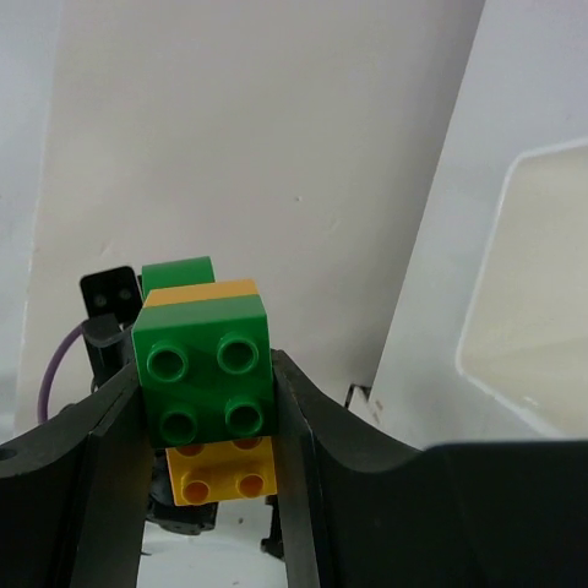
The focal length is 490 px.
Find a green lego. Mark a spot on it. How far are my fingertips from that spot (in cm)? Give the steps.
Where the fingertips would meet: pixel (215, 360), depth ≈ 14.9 cm
Green lego: pixel (206, 375), depth ≈ 11.4 cm
Forward = object depth − fingertip depth = 11.4 − 14.9 = -3.5 cm
Right of the fingertips ≈ -0.1 cm
Down from the fingertips ≈ -0.1 cm
Straight-line distance = √(forward² + right² + down²) = √((-3.5)² + (-0.1)² + (-0.1)²) = 3.5 cm
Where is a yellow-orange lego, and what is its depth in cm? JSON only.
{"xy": [224, 472], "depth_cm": 13.3}
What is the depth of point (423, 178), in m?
0.711
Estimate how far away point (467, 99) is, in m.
0.584
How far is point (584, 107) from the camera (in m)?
0.372
